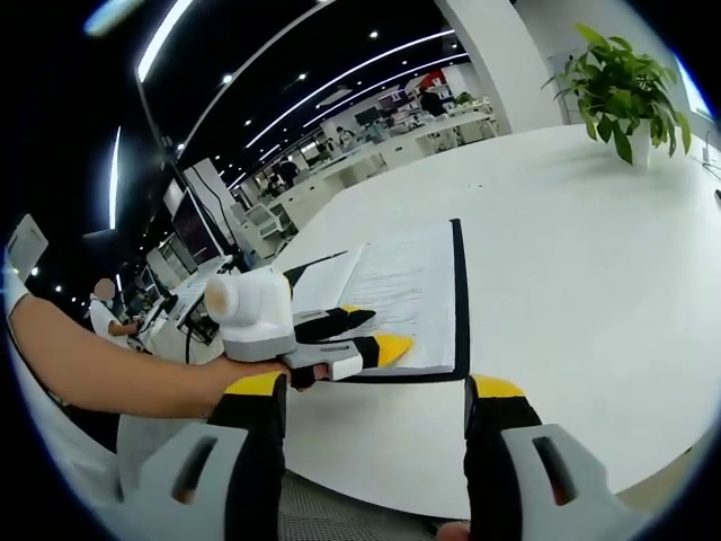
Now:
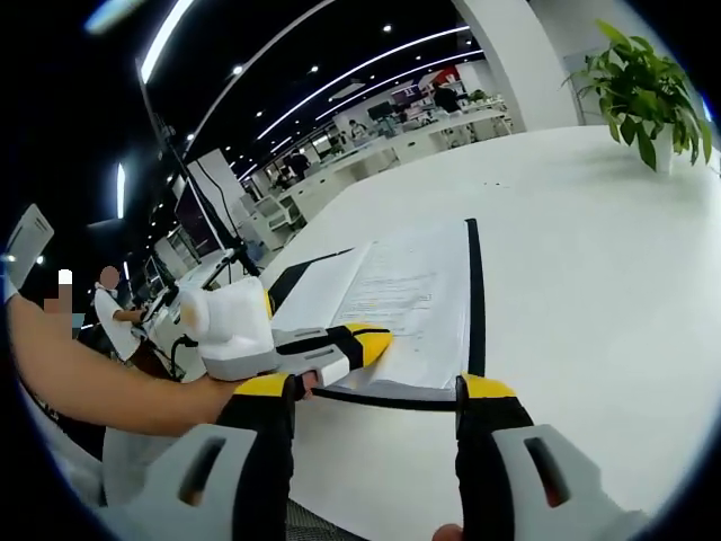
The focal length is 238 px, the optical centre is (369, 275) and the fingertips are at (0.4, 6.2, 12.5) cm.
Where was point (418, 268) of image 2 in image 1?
[408, 265]
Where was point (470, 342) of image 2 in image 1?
[456, 327]
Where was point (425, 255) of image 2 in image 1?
[414, 253]
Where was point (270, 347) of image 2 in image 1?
[291, 331]
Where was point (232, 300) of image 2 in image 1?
[259, 284]
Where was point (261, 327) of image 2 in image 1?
[284, 311]
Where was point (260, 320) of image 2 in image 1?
[284, 304]
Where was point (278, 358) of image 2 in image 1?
[295, 345]
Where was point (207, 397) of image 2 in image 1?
[226, 378]
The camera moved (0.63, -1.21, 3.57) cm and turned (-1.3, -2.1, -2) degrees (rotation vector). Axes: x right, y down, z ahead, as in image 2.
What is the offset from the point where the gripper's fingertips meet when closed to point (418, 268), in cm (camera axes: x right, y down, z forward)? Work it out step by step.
Same point in image 1: (408, 265)
Lens distortion: small
With the camera's turn undone = (408, 265) rotated by (1.3, 2.1, 2) degrees = (417, 261)
Parallax in y = 261 - 268 = -7 px, too small to triangulate
Estimated depth ≈ 33.3 cm
Right of the camera ≈ 7.0 cm
Down from the camera ≈ -0.9 cm
From the fingertips = (right, down, depth) - fingertips = (7.0, -0.9, 33.3) - (0.4, 6.2, 12.5) = (6.6, -7.1, 20.8) cm
Between the fingers? no
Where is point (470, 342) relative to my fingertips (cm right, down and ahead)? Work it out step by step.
Same point in image 1: (456, 327)
Lens distortion: too large to triangulate
Estimated depth ≈ 20.9 cm
Right of the camera ≈ 9.7 cm
Down from the camera ≈ 6.4 cm
From the fingertips = (right, down, depth) - fingertips = (9.7, 6.4, 20.9) - (0.4, 6.2, 12.5) = (9.3, 0.2, 8.4) cm
Between the fingers? no
